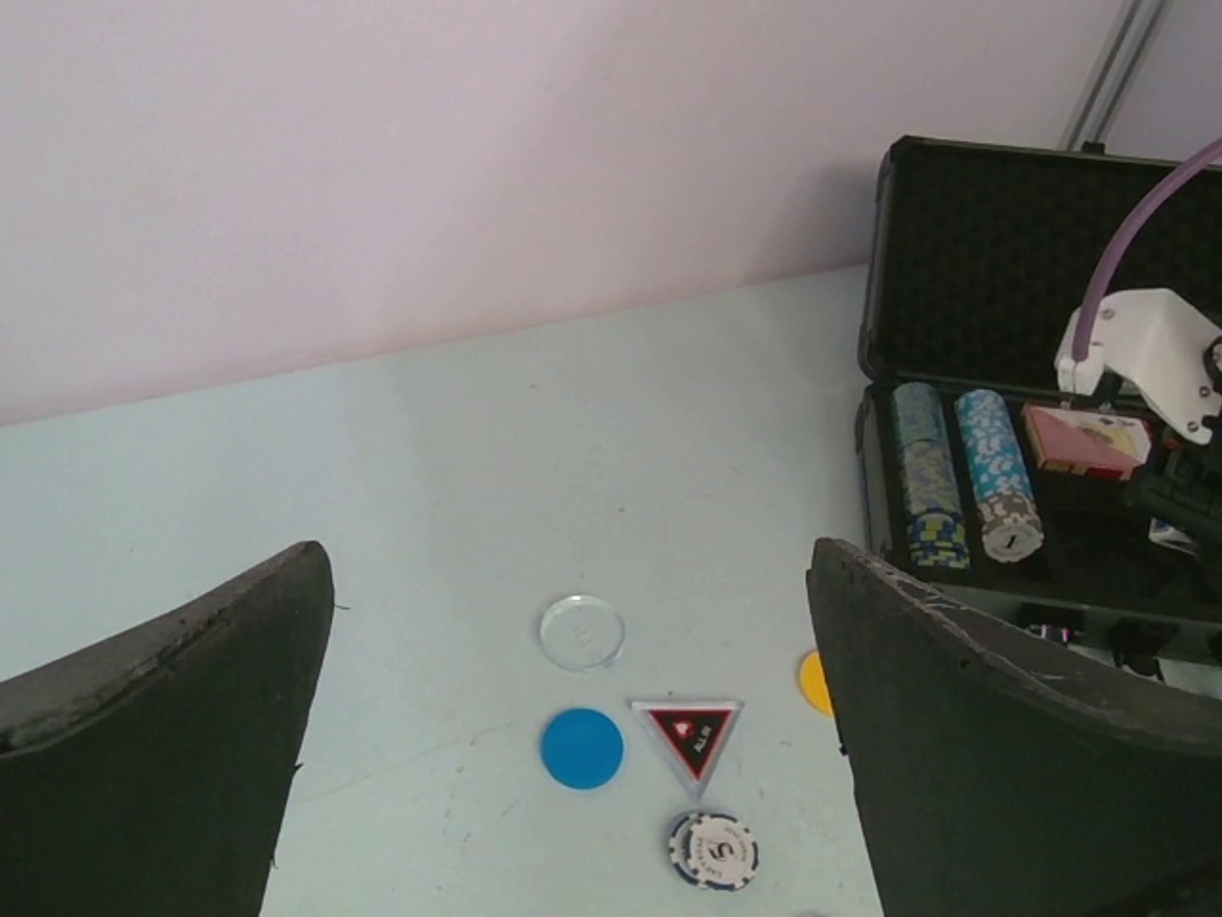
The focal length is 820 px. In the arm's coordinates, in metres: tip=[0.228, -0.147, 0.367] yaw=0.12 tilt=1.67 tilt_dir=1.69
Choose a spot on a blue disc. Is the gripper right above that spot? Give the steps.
Blue disc: pixel (581, 744)
Spot straight below the gripper: below the picture
Gap right in the picture ~ 0.013 m
Gap up in the picture ~ 0.140 m
Picture right, in the arm's axes = (cos(yaw), sin(yaw)) = (cos(0.12), sin(0.12)) = (0.993, 0.120)
Picture up, in the arm's axes = (-sin(yaw), cos(yaw)) = (-0.120, 0.993)
Move = gap right * picture right + gap up * picture up = 0.013 * (0.993, 0.120) + 0.140 * (-0.120, 0.993) = (-0.004, 0.141) m
Target = tip + move = (0.228, -0.147) + (-0.004, 0.141) = (0.224, -0.006) m
Distance to move = sqrt((-0.004)**2 + 0.141**2) = 0.141 m
Lined up (within 0.02 m)? 0.141 >= 0.02, so no
